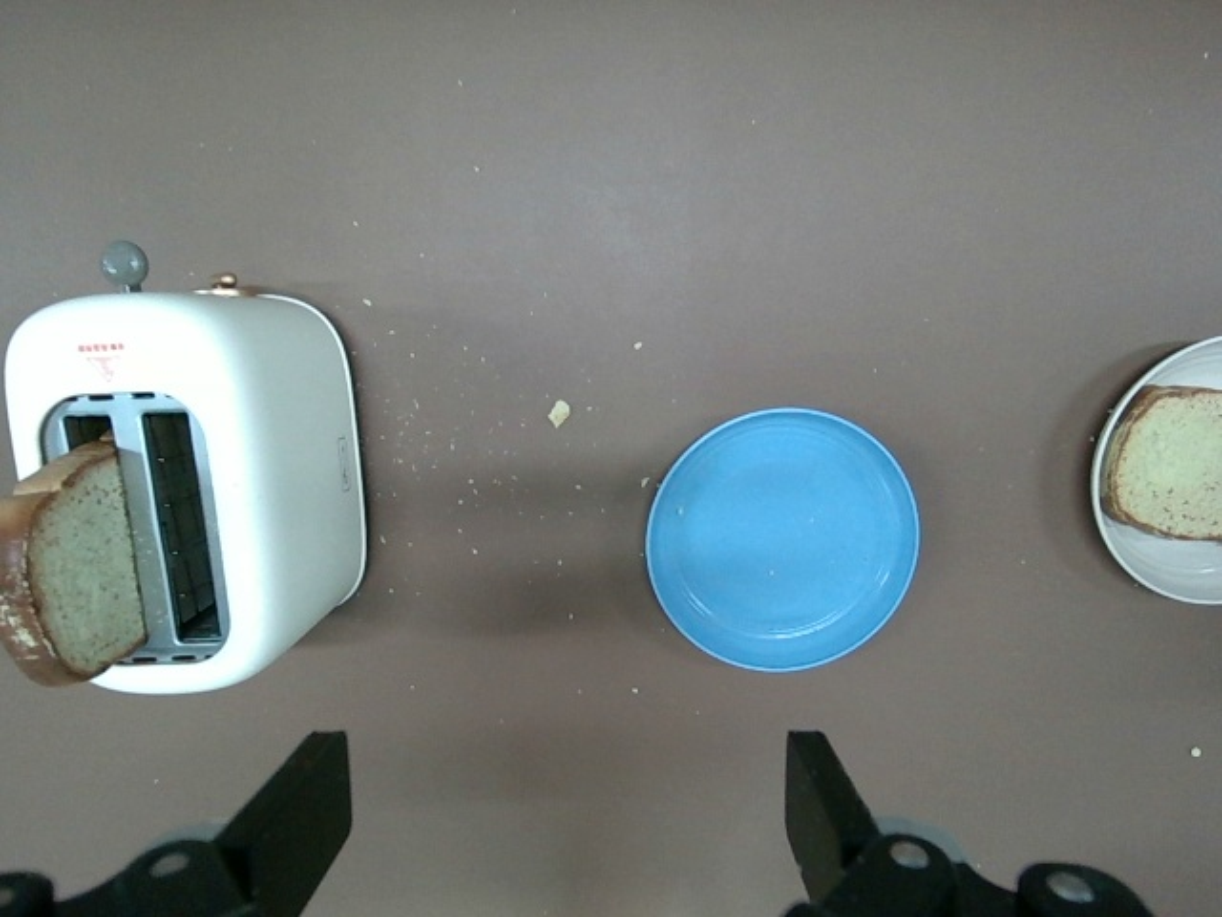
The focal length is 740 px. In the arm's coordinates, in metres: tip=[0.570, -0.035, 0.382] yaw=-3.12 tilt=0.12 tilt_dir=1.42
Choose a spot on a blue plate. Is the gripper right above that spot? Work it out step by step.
Blue plate: pixel (783, 535)
Where the gripper would land: (614, 440)
Error right in the image ≈ 0.125 m
Error up in the image ≈ -0.074 m
Image right, in the arm's axes = (cos(yaw), sin(yaw)) = (cos(-3.12), sin(-3.12)) = (-1.000, -0.022)
Image up, in the arm's axes = (-sin(yaw), cos(yaw)) = (0.022, -1.000)
Move = error right × image right + error up × image up = 0.125 × (-1.000, -0.022) + (-0.074) × (0.022, -1.000) = (-0.127, 0.071) m
Target = tip + move = (0.570, -0.035) + (-0.127, 0.071) = (0.443, 0.036) m
Length of the move = √((-0.127)² + 0.071²) = 0.145 m
Lined up (within 0.02 m)? 0.145 ≥ 0.02, so no
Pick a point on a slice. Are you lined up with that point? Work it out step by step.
Slice: pixel (69, 587)
Where the gripper would land: (614, 440)
Error right in the image ≈ -0.257 m
Error up in the image ≈ -0.029 m
Image right, in the arm's axes = (cos(yaw), sin(yaw)) = (cos(-3.12), sin(-3.12)) = (-1.000, -0.022)
Image up, in the arm's axes = (-sin(yaw), cos(yaw)) = (0.022, -1.000)
Move = error right × image right + error up × image up = -0.257 × (-1.000, -0.022) + (-0.029) × (0.022, -1.000) = (0.256, 0.035) m
Target = tip + move = (0.570, -0.035) + (0.256, 0.035) = (0.826, 0.000) m
Length of the move = √(0.256² + 0.035²) = 0.258 m
Lined up (within 0.02 m)? 0.258 ≥ 0.02, so no
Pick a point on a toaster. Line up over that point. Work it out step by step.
Toaster: pixel (218, 386)
Where the gripper would land: (614, 440)
Error right in the image ≈ -0.202 m
Error up in the image ≈ 0.060 m
Image right, in the arm's axes = (cos(yaw), sin(yaw)) = (cos(-3.12), sin(-3.12)) = (-1.000, -0.022)
Image up, in the arm's axes = (-sin(yaw), cos(yaw)) = (0.022, -1.000)
Move = error right × image right + error up × image up = -0.202 × (-1.000, -0.022) + 0.060 × (0.022, -1.000) = (0.203, -0.056) m
Target = tip + move = (0.570, -0.035) + (0.203, -0.056) = (0.773, -0.091) m
Length of the move = √(0.203² + (-0.056)²) = 0.211 m
Already lined up (within 0.02 m)? 0.211 ≥ 0.02, so no
